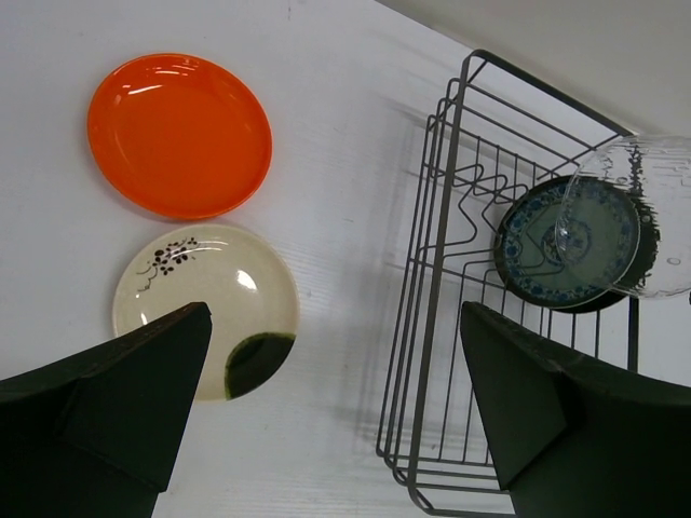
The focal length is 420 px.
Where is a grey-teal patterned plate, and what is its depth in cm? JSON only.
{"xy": [533, 272], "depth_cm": 47.0}
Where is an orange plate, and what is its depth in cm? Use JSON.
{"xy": [180, 132], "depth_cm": 37.6}
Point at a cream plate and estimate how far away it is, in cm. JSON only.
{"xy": [217, 264], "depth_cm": 37.4}
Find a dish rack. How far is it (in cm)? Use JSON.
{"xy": [504, 134], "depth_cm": 54.5}
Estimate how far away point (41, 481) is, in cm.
7.1
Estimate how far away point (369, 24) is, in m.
0.484
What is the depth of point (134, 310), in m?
0.343
